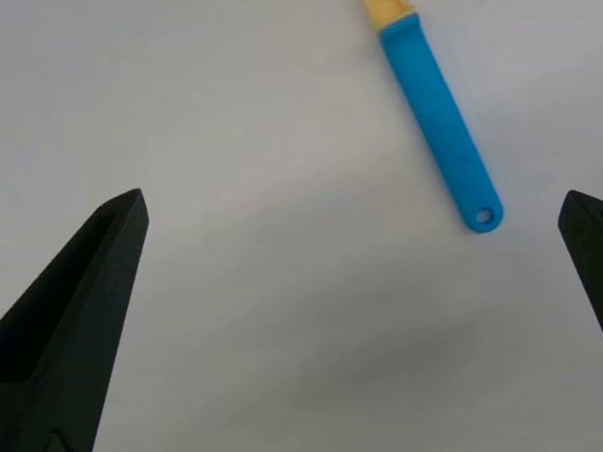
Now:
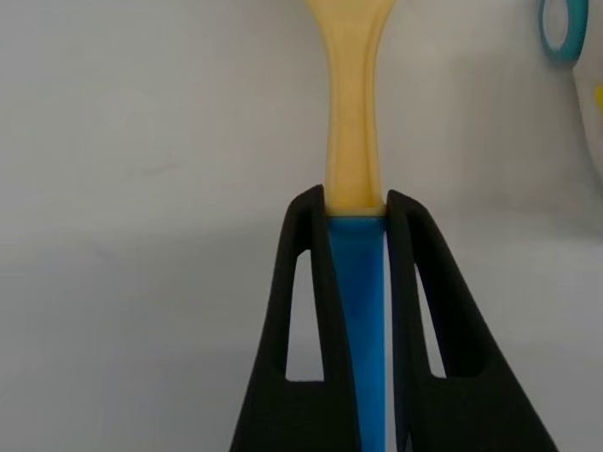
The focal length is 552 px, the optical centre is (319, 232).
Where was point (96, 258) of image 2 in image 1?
out of view
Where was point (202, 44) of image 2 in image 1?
out of view
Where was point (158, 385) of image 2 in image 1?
out of view
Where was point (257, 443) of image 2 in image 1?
on the gripper
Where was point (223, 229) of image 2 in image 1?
out of view
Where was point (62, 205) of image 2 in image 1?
out of view
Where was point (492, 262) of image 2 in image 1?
out of view
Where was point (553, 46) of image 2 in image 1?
out of view
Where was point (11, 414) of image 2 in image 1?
out of view
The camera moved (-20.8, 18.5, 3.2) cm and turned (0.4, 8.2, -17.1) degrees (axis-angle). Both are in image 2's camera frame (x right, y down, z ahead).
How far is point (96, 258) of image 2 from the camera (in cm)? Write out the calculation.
Same point in image 1: out of view, so can't triangulate
Depth by eye ~ 18.6 cm
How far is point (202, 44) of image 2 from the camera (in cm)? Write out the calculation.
Same point in image 1: out of view, so can't triangulate
Depth by eye ~ 18.1 cm
